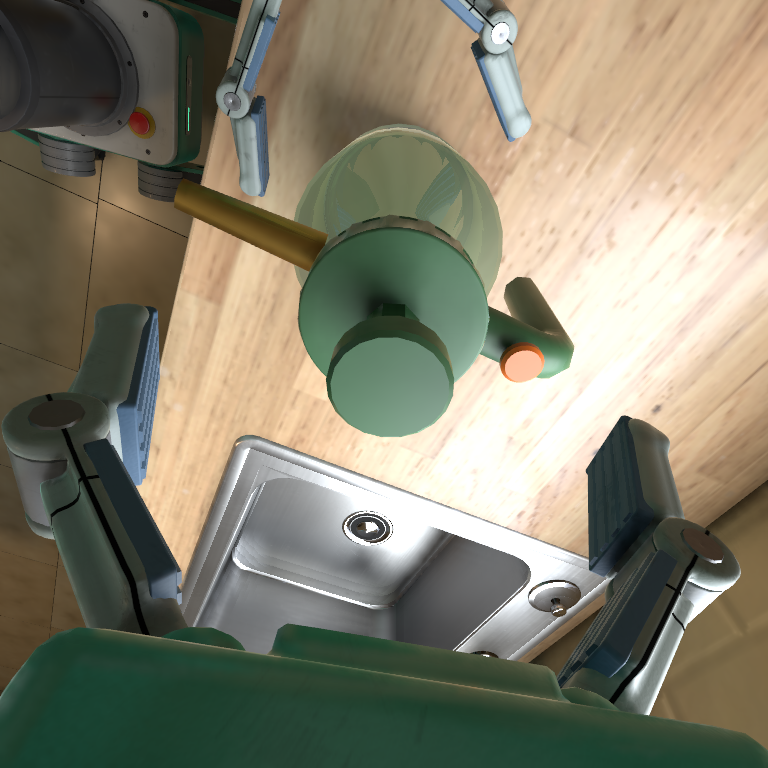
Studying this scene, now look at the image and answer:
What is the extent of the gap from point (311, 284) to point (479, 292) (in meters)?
0.06

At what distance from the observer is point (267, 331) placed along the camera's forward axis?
40.5 cm

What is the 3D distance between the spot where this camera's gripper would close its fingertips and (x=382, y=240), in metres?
0.05

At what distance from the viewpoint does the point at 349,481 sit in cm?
49.6

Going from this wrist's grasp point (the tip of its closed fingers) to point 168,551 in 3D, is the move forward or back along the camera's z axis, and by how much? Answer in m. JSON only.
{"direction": "back", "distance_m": 0.064}

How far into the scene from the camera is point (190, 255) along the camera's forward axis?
0.37 meters

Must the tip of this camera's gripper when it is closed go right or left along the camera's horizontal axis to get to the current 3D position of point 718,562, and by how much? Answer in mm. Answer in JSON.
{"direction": "right", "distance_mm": 61}

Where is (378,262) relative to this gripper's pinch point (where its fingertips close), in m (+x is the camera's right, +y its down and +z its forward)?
(-0.004, -0.044, 0.021)

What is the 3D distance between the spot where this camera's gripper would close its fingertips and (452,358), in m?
0.05

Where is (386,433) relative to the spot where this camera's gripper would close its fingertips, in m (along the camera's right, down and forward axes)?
(-0.001, 0.011, 0.005)

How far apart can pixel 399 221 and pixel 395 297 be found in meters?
0.03

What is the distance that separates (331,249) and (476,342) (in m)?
0.06

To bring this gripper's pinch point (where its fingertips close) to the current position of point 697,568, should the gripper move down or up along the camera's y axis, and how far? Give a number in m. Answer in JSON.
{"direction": "down", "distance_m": 0.031}

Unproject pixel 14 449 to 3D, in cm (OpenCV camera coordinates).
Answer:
(-5.8, 1.0, 7.1)

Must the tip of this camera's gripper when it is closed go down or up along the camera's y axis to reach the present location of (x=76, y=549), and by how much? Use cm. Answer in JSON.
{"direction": "down", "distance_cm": 2.0}

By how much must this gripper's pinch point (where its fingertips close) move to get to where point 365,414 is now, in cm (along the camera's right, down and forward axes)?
(-0.8, 0.5, 0.2)

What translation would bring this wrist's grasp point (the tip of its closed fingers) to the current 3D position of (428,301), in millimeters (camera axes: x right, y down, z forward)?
(13, -32, 28)

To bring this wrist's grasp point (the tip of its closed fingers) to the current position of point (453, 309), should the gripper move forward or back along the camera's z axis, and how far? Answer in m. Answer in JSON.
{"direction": "forward", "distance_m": 0.029}

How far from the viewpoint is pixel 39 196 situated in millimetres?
1224

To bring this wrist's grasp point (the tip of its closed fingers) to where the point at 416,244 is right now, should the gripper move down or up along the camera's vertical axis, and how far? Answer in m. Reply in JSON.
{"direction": "up", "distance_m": 0.048}
